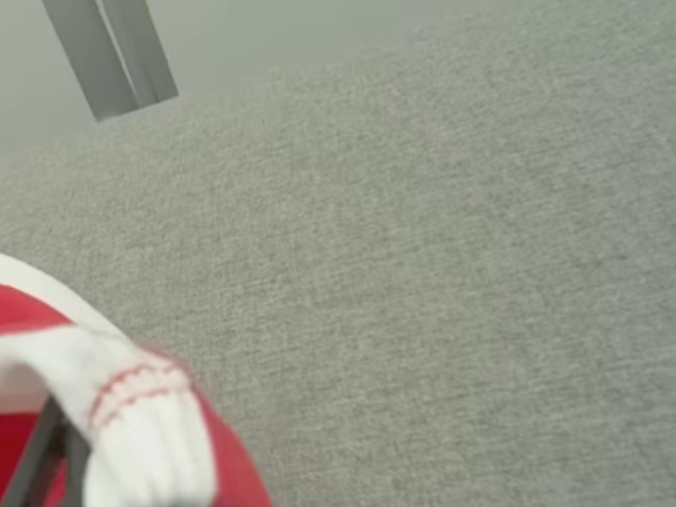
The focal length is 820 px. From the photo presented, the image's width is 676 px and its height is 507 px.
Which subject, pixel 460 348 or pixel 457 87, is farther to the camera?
pixel 457 87

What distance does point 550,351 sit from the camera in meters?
0.189

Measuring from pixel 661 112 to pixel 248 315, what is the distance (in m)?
0.121

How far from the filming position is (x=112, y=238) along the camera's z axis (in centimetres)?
26.2

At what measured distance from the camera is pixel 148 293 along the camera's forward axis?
23.3cm

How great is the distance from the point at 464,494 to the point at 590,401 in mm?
31

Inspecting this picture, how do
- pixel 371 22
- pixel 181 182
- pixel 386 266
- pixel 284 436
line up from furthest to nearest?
pixel 371 22
pixel 181 182
pixel 386 266
pixel 284 436

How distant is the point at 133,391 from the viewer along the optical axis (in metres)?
0.083

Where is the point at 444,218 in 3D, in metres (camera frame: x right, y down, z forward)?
(0.026, -0.008, 0.232)

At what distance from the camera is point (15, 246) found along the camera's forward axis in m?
0.275

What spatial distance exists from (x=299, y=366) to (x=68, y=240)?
0.372ft

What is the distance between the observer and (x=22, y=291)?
0.215 m

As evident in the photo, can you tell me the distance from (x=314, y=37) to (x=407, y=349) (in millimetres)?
500

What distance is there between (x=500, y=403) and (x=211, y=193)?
0.127 metres

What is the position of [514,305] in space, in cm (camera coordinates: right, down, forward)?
(3.7, 1.2, 20.2)

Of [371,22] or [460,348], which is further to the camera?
[371,22]

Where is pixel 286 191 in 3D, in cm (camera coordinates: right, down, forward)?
(-1.6, -1.9, 26.2)

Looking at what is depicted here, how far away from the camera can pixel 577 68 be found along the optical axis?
0.284 meters

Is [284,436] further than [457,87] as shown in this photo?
No

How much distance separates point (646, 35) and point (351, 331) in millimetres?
149

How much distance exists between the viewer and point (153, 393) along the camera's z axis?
8.4cm

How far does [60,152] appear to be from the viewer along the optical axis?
1.115ft

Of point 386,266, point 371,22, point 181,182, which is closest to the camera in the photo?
point 386,266
